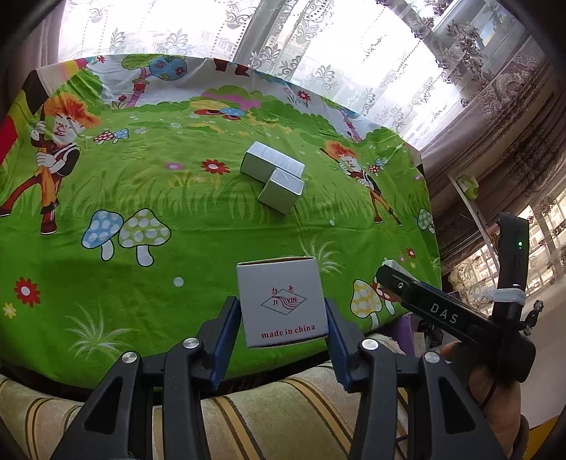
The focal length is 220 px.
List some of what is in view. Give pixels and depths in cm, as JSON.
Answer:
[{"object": "green cartoon cloth", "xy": [159, 197], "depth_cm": 22.2}]

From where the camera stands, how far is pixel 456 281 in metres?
1.373

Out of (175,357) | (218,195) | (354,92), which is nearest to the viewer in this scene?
(175,357)

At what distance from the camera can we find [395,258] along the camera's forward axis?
0.357 metres

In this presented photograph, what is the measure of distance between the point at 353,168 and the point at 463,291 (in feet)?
5.517

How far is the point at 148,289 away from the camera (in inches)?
6.75

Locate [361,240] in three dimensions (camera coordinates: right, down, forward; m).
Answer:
(0.131, -0.007, 0.334)

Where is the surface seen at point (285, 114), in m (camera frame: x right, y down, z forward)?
(0.015, -0.319, 0.469)

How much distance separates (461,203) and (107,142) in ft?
6.387

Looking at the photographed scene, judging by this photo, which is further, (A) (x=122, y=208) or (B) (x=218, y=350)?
(A) (x=122, y=208)

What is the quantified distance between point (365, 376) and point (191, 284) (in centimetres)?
17.2

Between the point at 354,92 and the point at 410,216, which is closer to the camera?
the point at 410,216

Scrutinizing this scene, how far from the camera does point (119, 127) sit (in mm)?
248

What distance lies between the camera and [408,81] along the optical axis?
1.878ft

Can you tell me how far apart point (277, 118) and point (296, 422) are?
1.760 feet

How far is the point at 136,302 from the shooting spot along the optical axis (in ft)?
0.527

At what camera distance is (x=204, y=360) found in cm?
7.2

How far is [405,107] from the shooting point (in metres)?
0.683
